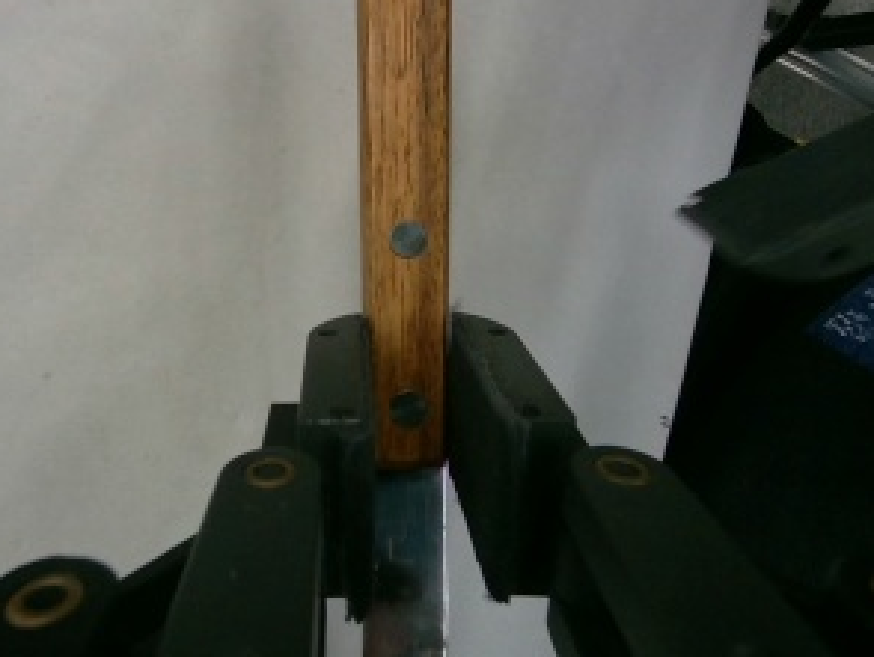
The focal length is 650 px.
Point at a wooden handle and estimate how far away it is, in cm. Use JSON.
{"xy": [399, 242], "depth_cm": 8.8}
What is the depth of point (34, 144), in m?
0.149
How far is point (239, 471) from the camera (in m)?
0.070
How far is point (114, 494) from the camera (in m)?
0.136
